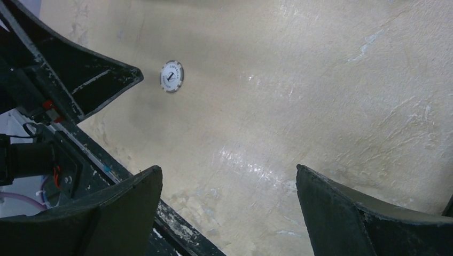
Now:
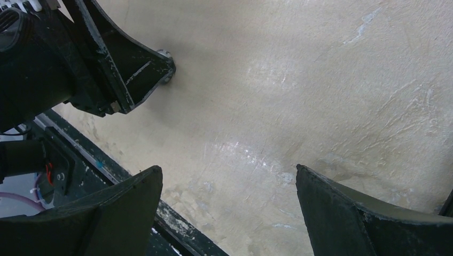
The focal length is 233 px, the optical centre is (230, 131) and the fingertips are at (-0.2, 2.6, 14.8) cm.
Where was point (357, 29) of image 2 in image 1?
[361, 48]
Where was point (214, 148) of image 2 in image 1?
[222, 156]
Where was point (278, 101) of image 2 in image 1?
[285, 113]
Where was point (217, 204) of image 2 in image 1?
[223, 210]
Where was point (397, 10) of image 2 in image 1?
[398, 33]
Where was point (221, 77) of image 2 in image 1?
[231, 88]
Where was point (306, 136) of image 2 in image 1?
[311, 146]
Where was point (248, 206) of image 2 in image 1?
[253, 213]
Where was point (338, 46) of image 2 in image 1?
[343, 63]
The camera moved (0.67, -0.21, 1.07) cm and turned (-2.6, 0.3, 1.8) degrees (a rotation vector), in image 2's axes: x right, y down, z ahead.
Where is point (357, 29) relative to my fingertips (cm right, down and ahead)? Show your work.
Match in image 1: (361, 48)
Lens distortion: small
Corrected for the turn = (361, 48) rotated by (2.6, -0.3, -1.8) degrees = (359, 32)
Parallax in y = 32 - 29 = 3 px, too small to triangulate
Depth ≈ 16.2 cm
Right of the camera = (x - centre x) × depth / focal length = (357 - 230) × 16.2 / 233 = 8.8 cm
Down from the camera = (y - centre y) × depth / focal length = (29 - 131) × 16.2 / 233 = -7.1 cm
From the fingertips = (right, down, depth) - fingertips = (8.8, -7.1, 16.2) - (-0.2, 2.6, 14.8) = (9.0, -9.7, 1.4) cm
Between the fingers? no
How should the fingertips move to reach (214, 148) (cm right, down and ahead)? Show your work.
Match in image 1: (222, 156)
Lens distortion: small
Corrected for the turn = (222, 156) rotated by (2.6, -0.3, -1.8) degrees = (221, 146)
Parallax in x = 221 - 214 = 7 px, too small to triangulate
Depth ≈ 23.6 cm
Right of the camera = (x - centre x) × depth / focal length = (214 - 230) × 23.6 / 233 = -1.6 cm
Down from the camera = (y - centre y) × depth / focal length = (148 - 131) × 23.6 / 233 = 1.7 cm
From the fingertips = (right, down, depth) - fingertips = (-1.6, 1.7, 23.6) - (-0.2, 2.6, 14.8) = (-1.4, -0.9, 8.8) cm
Between the fingers? no
